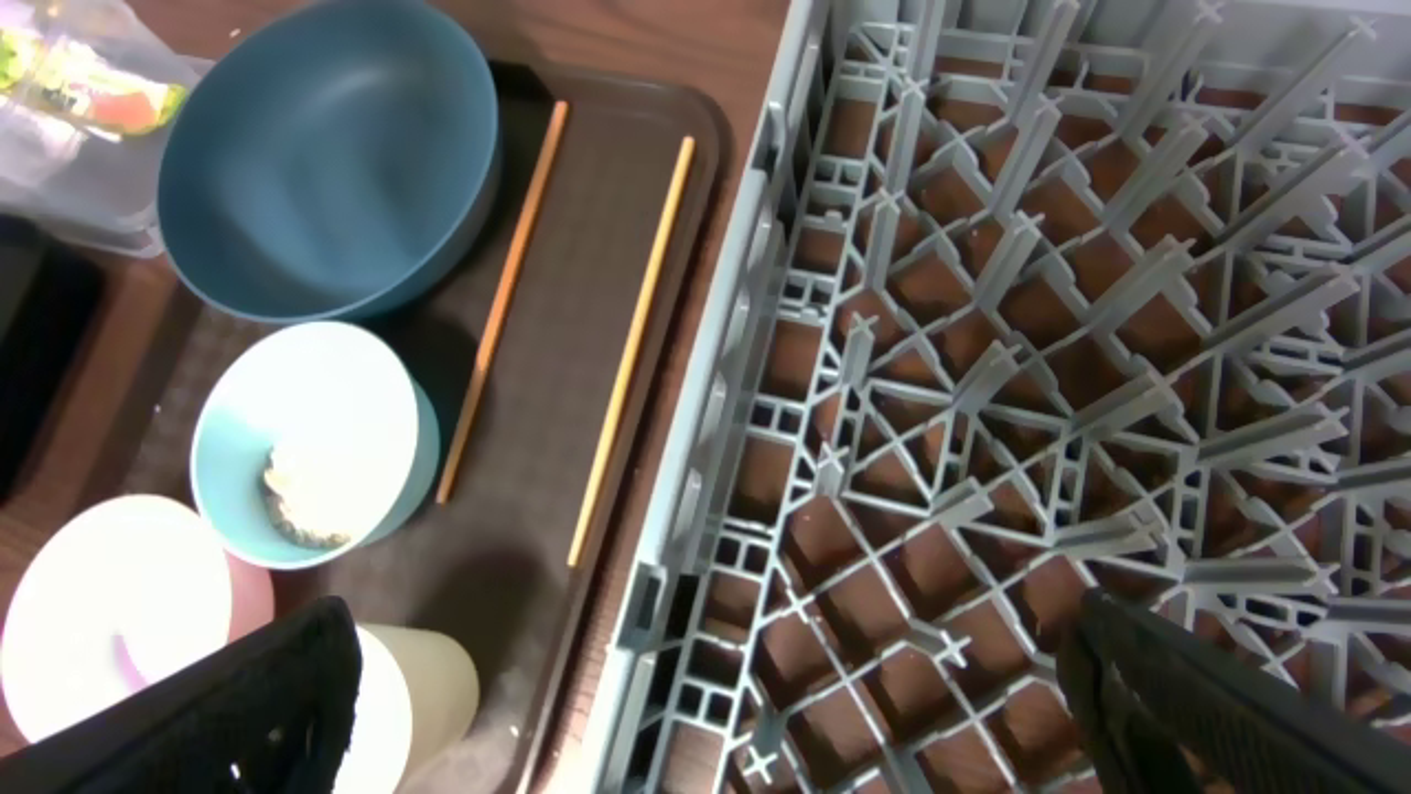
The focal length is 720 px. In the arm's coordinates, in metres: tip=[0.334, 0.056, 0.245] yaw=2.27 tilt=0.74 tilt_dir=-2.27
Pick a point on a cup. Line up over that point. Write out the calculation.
Cup: pixel (408, 695)
Spot straight below the gripper: (781, 626)
Gap right in the image ≈ -0.138 m
Gap up in the image ≈ -0.026 m
Image right, in the arm's axes = (cos(yaw), sin(yaw)) = (cos(2.27), sin(2.27)) = (-0.644, 0.765)
Image up, in the arm's axes = (-sin(yaw), cos(yaw)) = (-0.765, -0.644)
Move = gap right × image right + gap up × image up = -0.138 × (-0.644, 0.765) + (-0.026) × (-0.765, -0.644) = (0.109, -0.089) m
Goal = tip + move = (0.334, 0.056) + (0.109, -0.089) = (0.443, -0.033) m
Distance to move = √(0.109² + (-0.089)²) = 0.141 m
Lined up before moving (within 0.02 m)? 0.141 ≥ 0.02, so no
